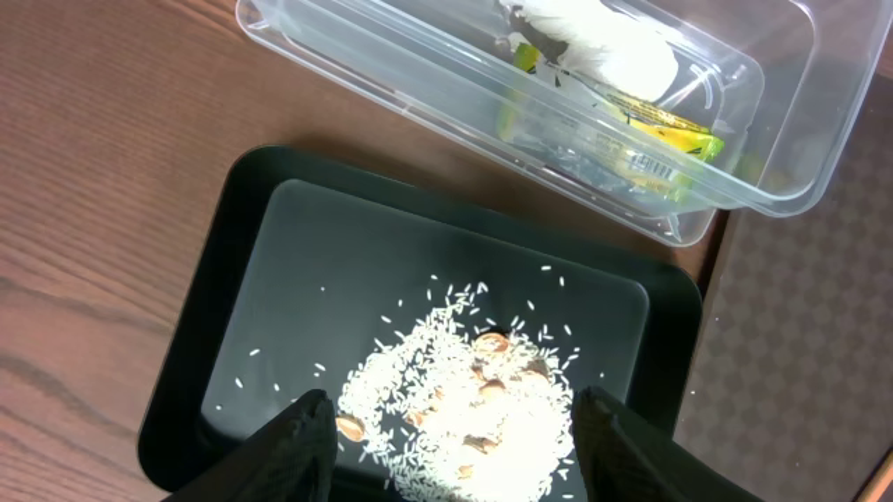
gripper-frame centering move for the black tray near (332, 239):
left: 72 millimetres / down: 44 millimetres
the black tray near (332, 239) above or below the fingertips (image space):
above
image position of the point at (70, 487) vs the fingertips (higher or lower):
lower
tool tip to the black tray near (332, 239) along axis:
183 millimetres
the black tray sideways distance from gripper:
left: 72 millimetres
